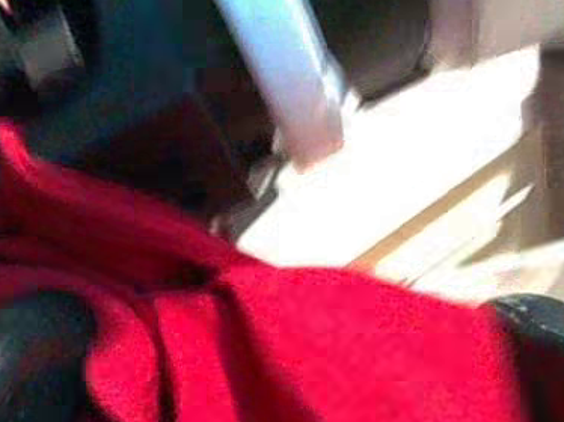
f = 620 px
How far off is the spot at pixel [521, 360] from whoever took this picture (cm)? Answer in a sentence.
Along the camera's viewing axis, the spot at pixel [521, 360] is 8.2 cm out.
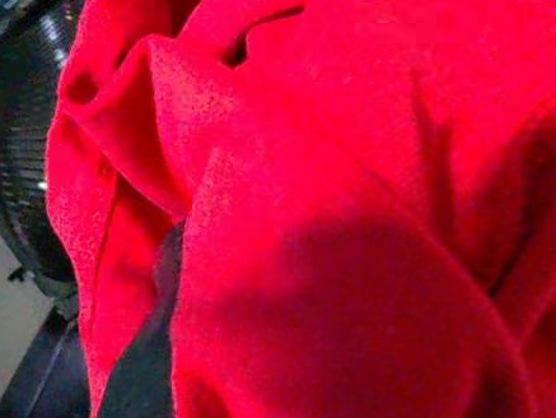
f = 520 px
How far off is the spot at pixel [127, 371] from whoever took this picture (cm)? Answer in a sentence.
Along the camera's viewing axis, the spot at pixel [127, 371] is 6.3 cm out.
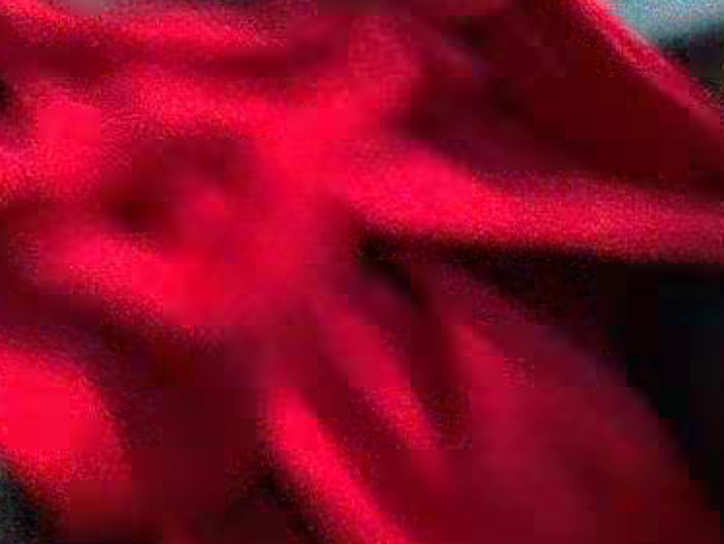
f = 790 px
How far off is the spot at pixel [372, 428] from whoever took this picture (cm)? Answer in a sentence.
Along the camera's viewing axis, the spot at pixel [372, 428] is 7.1 cm out.
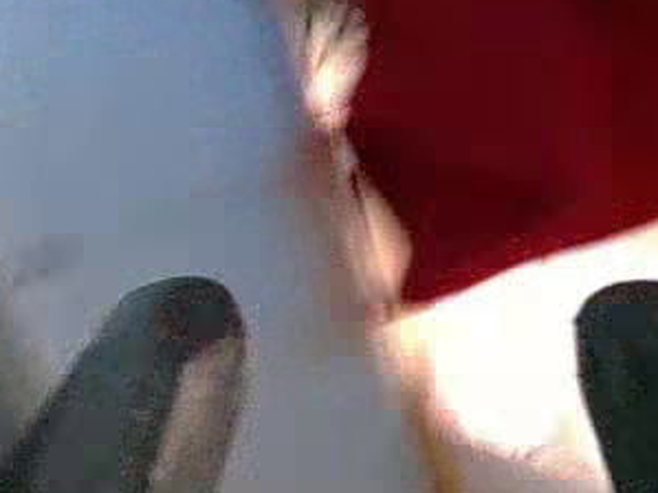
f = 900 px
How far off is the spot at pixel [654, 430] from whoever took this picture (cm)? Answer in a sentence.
Along the camera's viewing axis, the spot at pixel [654, 430] is 8.2 cm out.
